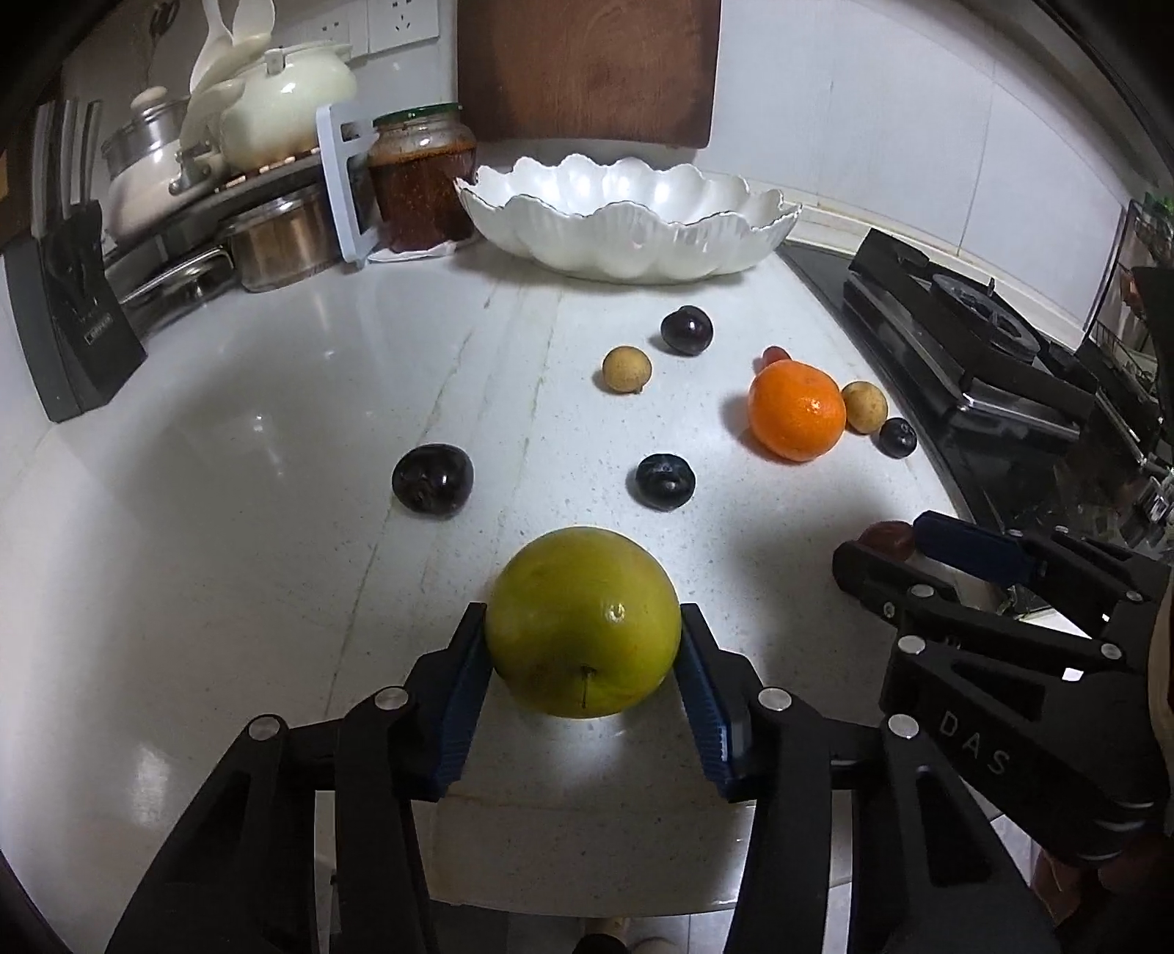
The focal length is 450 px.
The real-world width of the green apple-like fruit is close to 4cm.
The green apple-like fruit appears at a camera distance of 9cm.
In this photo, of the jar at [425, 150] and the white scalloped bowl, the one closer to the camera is the white scalloped bowl.
